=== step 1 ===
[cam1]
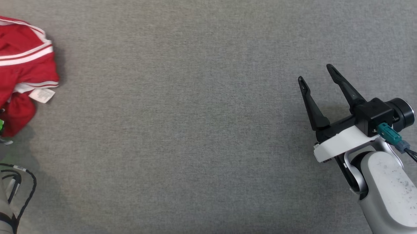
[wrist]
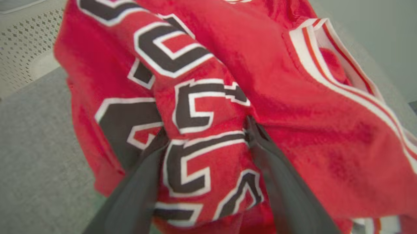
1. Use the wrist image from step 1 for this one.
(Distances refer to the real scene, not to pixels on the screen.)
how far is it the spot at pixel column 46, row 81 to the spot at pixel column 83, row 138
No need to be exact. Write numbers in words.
five centimetres
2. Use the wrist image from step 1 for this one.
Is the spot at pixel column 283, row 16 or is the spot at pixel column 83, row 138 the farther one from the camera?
the spot at pixel column 283, row 16
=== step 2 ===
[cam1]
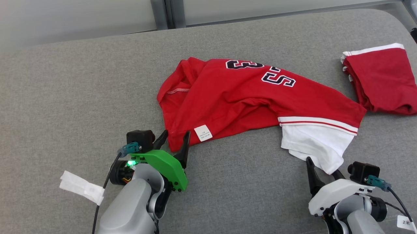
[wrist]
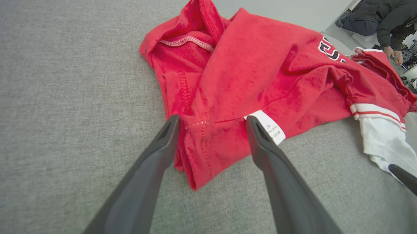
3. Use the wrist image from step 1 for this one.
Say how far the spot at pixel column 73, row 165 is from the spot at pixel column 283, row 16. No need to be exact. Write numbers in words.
twenty-one centimetres
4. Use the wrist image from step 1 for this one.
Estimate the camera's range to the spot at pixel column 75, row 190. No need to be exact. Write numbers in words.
eight centimetres
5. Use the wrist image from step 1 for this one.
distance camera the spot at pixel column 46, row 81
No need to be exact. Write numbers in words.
ten centimetres
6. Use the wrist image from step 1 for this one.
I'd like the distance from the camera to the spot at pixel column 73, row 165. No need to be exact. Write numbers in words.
eight centimetres
